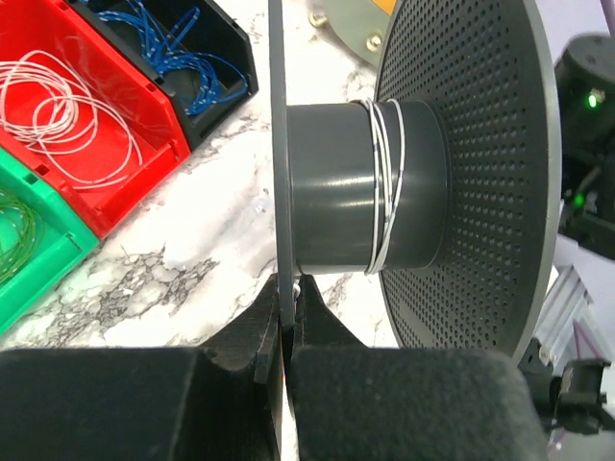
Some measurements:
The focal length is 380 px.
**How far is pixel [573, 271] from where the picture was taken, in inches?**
About 29.3in from the camera.

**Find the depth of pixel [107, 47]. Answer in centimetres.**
Around 31.4cm.

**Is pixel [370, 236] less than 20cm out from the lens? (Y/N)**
Y

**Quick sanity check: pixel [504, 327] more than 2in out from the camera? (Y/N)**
Y

